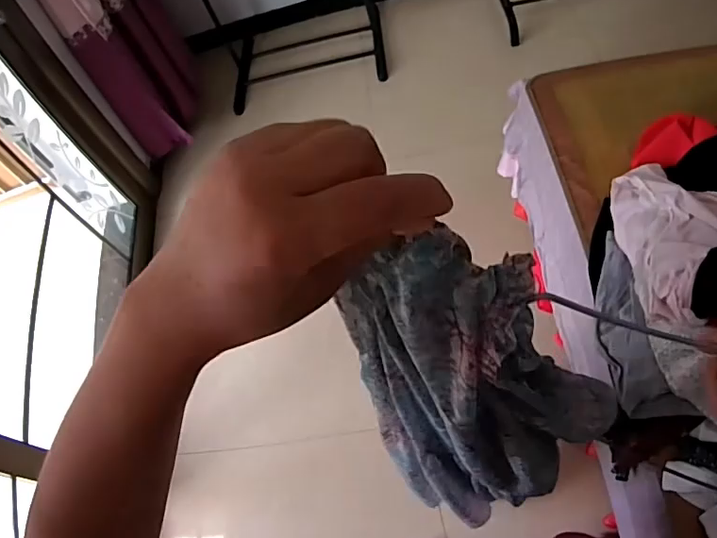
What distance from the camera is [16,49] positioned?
1.201m

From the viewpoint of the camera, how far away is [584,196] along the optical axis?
955mm

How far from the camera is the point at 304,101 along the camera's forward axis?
187.8 centimetres

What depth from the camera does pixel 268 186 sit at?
0.710 feet

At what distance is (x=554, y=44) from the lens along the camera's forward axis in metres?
1.785

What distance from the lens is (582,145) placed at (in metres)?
0.990

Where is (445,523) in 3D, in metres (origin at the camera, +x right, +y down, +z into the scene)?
(0.184, 0.603, 1.268)

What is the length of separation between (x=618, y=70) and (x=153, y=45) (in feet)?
4.491

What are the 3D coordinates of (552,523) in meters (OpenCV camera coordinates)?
(0.441, 0.628, 1.256)

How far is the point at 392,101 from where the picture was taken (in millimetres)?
1781

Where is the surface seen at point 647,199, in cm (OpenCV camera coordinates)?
(45.0, -10.2, 82.6)

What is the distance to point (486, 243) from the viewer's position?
4.368ft

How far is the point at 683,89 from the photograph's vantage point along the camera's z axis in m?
0.962

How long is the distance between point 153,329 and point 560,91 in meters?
1.012

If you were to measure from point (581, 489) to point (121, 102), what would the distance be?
1619 mm
